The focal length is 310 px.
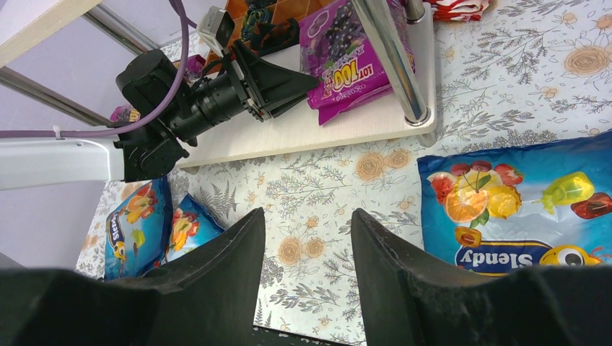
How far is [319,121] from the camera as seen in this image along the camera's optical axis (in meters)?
0.423

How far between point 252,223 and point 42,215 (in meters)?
0.877

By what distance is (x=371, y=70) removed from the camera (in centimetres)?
35.1

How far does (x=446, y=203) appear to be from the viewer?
0.346 meters

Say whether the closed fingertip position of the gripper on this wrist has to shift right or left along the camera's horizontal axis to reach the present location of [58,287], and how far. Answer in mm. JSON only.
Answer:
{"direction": "left", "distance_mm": 26}

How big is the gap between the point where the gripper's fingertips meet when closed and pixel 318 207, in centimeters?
32.0

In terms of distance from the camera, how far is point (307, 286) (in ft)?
1.414

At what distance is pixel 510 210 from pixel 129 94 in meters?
0.431

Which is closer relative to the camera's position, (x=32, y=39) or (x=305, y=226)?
(x=32, y=39)

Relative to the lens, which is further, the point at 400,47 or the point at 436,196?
the point at 436,196

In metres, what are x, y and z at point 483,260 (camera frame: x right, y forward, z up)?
(0.174, 0.309, -0.084)

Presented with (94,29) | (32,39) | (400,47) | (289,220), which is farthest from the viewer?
(94,29)

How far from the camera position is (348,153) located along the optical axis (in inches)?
18.76

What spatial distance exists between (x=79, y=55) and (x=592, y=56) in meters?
1.068

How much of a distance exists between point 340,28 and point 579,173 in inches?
11.83

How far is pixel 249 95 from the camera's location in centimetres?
38.9

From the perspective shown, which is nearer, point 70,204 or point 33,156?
point 33,156

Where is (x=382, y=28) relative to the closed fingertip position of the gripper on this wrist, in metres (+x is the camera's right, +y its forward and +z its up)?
(0.059, 0.099, 0.137)

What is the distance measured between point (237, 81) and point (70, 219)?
0.700 m

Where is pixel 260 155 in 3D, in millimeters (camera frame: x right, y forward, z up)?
(-76, 487, 33)

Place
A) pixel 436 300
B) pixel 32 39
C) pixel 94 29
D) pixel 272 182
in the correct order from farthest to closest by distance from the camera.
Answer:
pixel 94 29
pixel 272 182
pixel 32 39
pixel 436 300

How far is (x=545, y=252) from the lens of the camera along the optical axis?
284 mm

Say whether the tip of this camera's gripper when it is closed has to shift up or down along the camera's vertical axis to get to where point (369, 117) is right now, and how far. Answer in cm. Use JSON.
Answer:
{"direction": "up", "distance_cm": 9.4}

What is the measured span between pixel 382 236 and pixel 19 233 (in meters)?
0.913

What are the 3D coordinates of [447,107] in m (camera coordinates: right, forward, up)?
(0.188, 0.424, 0.095)

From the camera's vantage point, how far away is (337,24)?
39.5cm

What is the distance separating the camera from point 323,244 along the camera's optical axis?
1.449 feet
